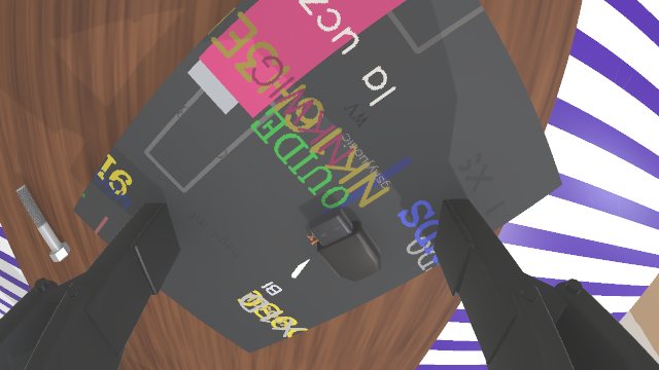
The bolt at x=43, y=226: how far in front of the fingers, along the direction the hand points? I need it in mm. around 18 millimeters
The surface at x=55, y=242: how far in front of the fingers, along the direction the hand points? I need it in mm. around 19 millimeters
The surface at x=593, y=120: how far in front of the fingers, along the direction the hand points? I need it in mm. around 18 millimeters
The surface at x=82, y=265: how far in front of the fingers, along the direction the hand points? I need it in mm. around 26 millimeters
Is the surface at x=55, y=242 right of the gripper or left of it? left
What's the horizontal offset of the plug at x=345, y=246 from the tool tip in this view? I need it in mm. 15 millimeters right
